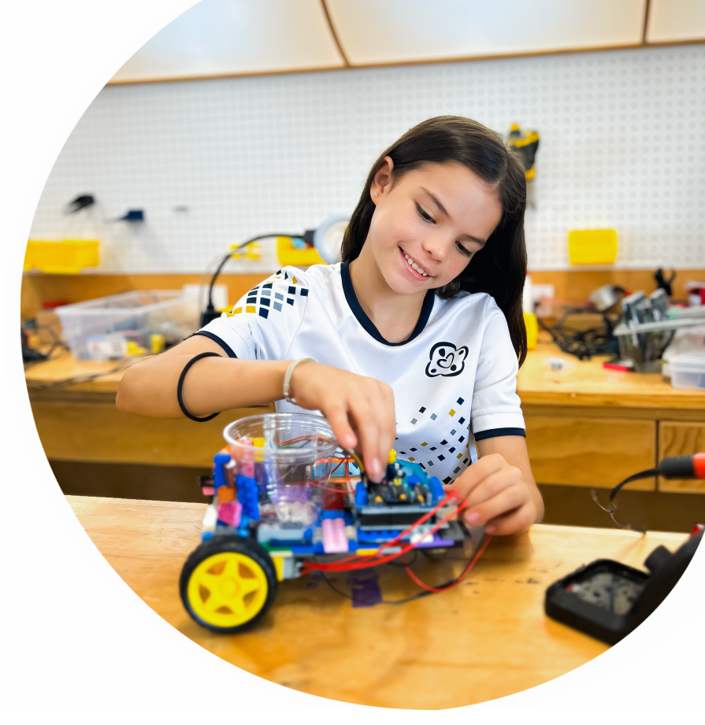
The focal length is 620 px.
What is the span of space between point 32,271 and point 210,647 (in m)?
2.16

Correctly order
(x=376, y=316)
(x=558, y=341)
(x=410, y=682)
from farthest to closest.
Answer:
(x=558, y=341), (x=376, y=316), (x=410, y=682)

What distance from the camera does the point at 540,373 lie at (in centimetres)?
165

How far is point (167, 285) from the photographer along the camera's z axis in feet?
7.54

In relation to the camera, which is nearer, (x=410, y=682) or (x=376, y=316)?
(x=410, y=682)

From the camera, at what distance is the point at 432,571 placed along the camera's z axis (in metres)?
0.60

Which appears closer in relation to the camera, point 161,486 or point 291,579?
point 291,579

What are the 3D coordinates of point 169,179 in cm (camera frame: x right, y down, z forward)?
(-65, -65, 221)

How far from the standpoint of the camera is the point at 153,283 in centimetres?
231

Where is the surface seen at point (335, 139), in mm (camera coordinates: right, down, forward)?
(-58, -752, 2104)

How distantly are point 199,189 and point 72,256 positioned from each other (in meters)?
0.51

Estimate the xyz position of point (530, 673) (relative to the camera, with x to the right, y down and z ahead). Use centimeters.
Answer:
(14, 25, 50)

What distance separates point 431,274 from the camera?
2.90 feet

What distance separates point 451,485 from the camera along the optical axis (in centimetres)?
64

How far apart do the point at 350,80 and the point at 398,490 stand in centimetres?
180

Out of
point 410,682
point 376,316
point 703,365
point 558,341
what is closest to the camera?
point 410,682

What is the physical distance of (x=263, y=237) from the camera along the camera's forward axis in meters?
1.83

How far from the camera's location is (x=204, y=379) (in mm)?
720

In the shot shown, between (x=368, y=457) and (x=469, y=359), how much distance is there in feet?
1.50

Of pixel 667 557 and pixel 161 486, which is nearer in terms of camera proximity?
pixel 667 557

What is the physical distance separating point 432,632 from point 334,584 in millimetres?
100

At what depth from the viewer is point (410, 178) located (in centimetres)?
91

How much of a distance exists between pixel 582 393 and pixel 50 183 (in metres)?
2.00
